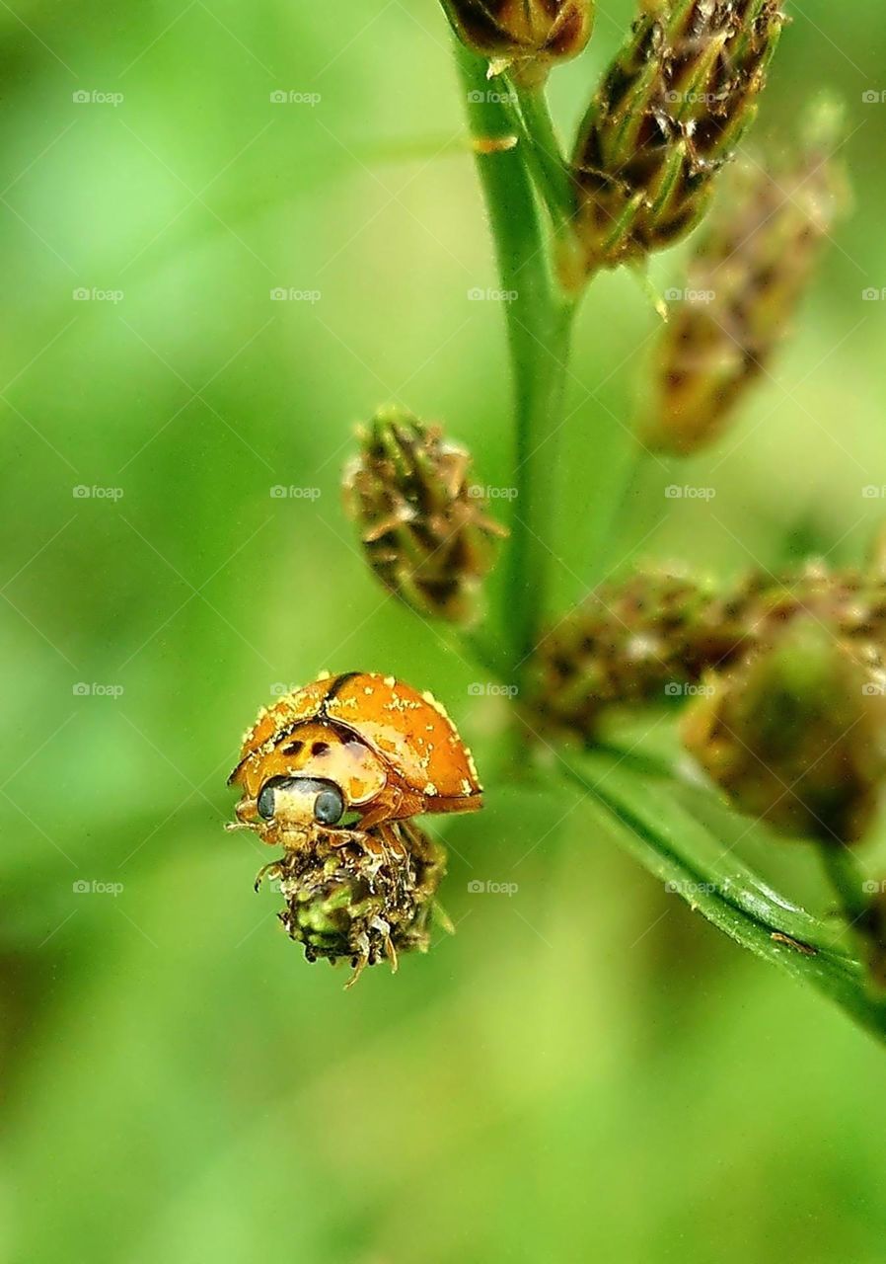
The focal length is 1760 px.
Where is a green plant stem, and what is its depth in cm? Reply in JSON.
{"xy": [527, 356], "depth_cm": 3.3}
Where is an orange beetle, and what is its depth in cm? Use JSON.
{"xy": [349, 759], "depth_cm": 3.4}
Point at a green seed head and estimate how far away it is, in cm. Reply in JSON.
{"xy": [741, 291], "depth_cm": 3.5}
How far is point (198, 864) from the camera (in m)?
0.043
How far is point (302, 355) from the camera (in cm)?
4.6
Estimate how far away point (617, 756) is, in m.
0.035
